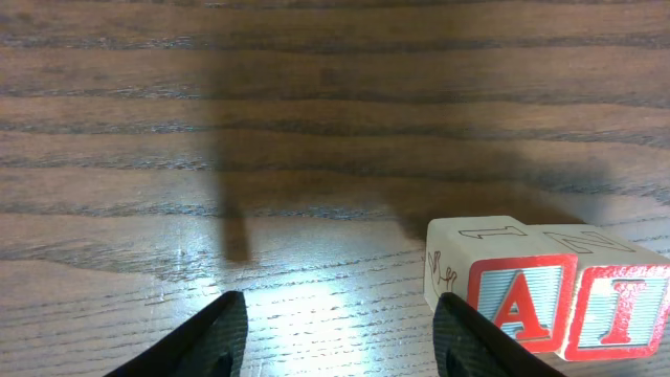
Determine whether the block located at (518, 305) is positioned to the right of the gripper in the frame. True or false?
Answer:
True.
